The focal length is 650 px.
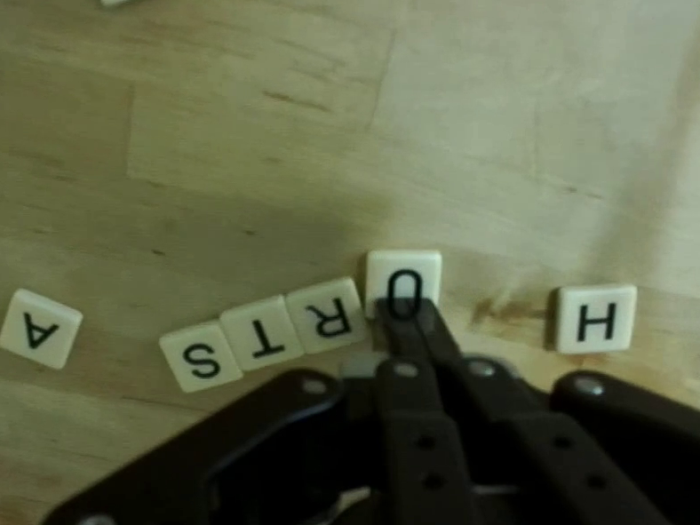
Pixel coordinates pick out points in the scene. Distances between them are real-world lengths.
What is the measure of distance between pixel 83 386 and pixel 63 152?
0.07 m

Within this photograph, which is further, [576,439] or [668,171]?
[668,171]

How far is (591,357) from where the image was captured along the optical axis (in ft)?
0.61

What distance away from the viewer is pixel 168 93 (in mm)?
149

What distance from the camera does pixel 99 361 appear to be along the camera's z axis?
18.0cm

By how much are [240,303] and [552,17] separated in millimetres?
101

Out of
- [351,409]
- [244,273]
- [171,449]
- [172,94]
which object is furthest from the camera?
[244,273]

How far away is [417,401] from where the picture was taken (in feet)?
0.38

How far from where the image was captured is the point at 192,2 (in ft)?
0.46

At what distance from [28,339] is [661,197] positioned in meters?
0.17

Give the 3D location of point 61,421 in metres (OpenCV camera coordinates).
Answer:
(-0.087, 0.048, 0.188)

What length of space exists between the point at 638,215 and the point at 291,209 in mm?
85

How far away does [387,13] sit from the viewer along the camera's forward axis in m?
0.14

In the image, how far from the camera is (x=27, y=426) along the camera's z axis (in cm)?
18.9

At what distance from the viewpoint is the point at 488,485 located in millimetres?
107

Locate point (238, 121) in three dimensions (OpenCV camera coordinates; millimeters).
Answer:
(-27, -33, 153)

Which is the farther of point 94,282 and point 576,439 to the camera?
point 94,282

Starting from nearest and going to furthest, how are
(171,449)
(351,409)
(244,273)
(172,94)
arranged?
(171,449)
(351,409)
(172,94)
(244,273)

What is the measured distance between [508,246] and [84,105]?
110 millimetres

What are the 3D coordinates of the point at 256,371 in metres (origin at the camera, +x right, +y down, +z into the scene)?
(-0.027, 0.031, 0.183)

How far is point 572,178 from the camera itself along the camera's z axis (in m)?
0.16

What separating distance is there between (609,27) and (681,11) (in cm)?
1.5

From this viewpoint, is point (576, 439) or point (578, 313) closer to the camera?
point (576, 439)
